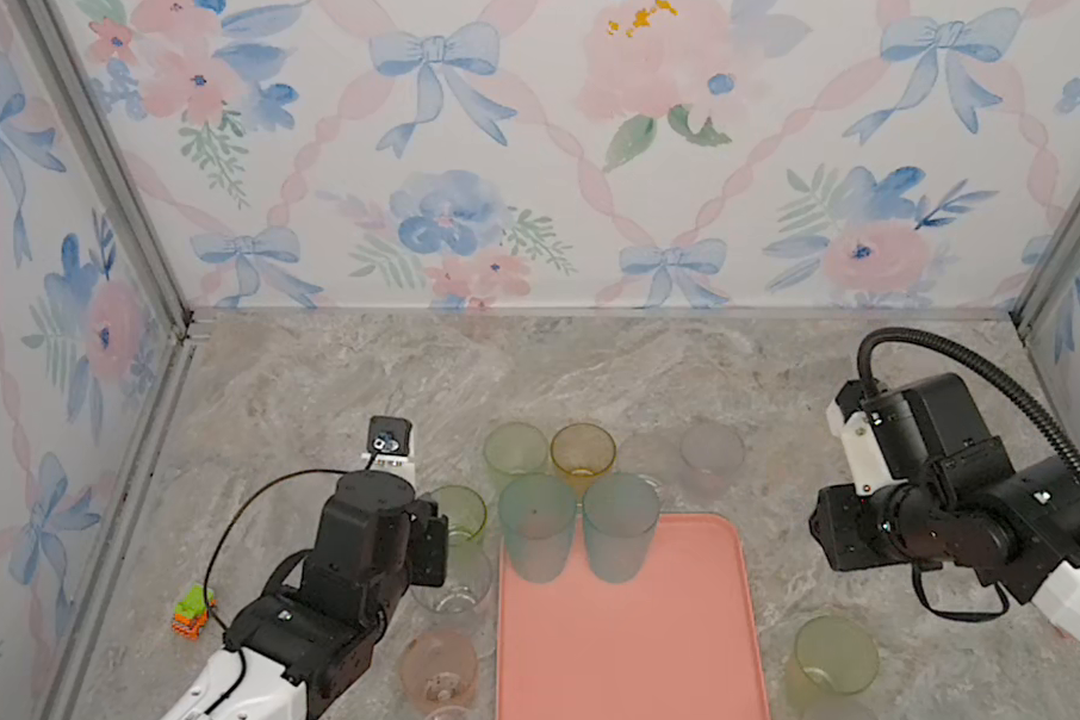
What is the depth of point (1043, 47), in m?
0.991
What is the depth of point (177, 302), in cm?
124.7
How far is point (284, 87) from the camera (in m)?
1.026
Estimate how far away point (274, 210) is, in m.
1.156
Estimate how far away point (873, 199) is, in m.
1.152
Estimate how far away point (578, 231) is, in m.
1.181
